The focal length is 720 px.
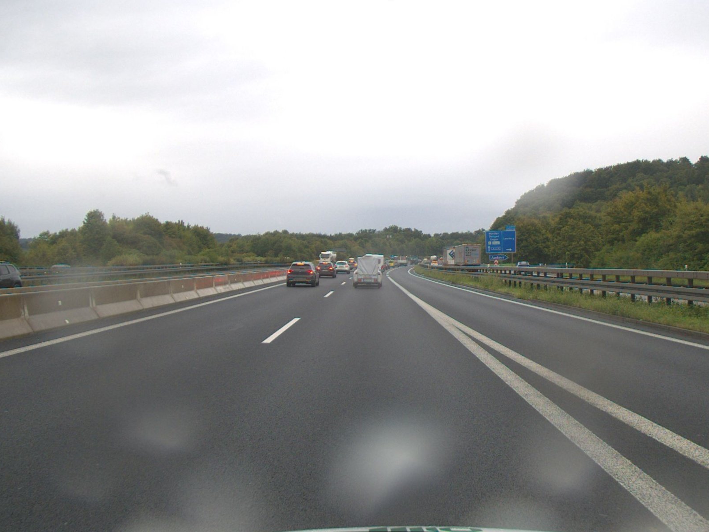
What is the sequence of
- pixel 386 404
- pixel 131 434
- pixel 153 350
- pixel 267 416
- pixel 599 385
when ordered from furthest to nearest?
pixel 153 350 > pixel 599 385 > pixel 386 404 > pixel 267 416 > pixel 131 434

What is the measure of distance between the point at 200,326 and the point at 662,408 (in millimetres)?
11636

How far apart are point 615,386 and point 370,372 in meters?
3.29

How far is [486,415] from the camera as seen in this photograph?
23.9 feet

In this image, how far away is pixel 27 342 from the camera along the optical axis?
13608 mm

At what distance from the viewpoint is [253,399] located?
8.12 metres

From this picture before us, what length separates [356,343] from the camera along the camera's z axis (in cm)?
1358

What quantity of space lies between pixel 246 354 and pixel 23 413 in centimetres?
485

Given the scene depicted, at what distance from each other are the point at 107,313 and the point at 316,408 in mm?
12774

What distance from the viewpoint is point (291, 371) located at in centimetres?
1017

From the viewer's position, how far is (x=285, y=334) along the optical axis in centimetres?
1521

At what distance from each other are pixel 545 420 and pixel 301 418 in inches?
94.5

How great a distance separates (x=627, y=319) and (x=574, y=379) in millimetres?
11700

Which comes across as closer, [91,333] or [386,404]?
[386,404]

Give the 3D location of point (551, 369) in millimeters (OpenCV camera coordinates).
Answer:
(2895, 1447, 10421)

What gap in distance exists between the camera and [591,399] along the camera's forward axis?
8.08m

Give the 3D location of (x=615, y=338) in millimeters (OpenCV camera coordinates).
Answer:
(5473, 1463, 14782)

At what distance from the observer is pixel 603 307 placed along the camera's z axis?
2248 centimetres

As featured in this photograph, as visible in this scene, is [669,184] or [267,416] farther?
[669,184]

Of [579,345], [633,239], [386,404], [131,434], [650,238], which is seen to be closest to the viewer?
[131,434]

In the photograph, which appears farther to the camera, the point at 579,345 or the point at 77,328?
the point at 77,328

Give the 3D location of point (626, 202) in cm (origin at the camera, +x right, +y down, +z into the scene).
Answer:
(2914, -646, 7549)

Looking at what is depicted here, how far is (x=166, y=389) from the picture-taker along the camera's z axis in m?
8.63
